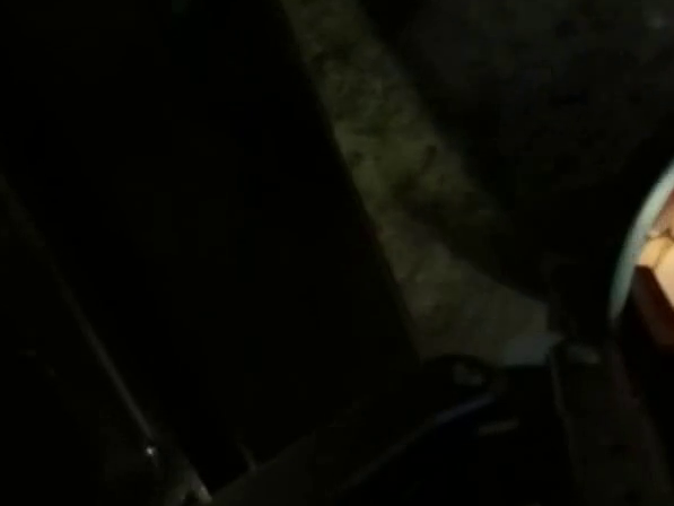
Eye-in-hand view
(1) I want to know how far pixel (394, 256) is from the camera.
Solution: approx. 9.4 inches
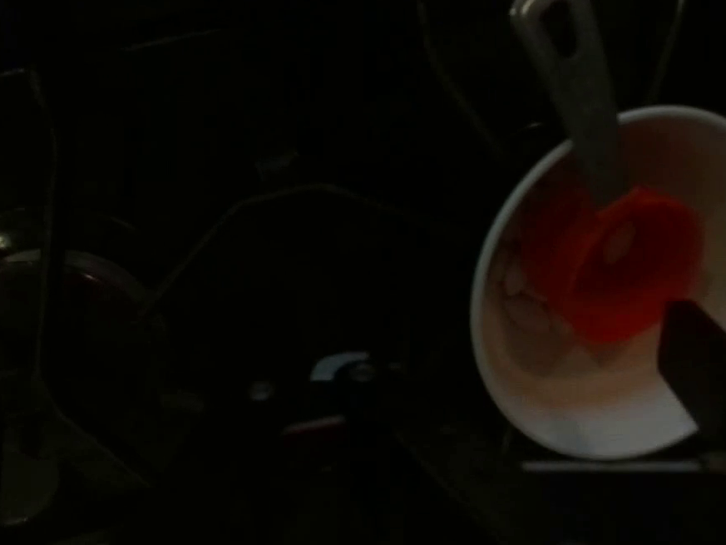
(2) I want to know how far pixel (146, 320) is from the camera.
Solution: approx. 9.9 inches
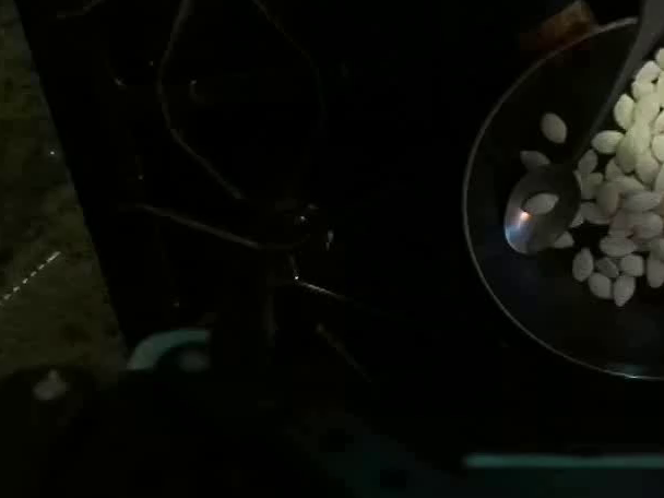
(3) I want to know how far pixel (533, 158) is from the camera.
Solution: approx. 17.5 inches
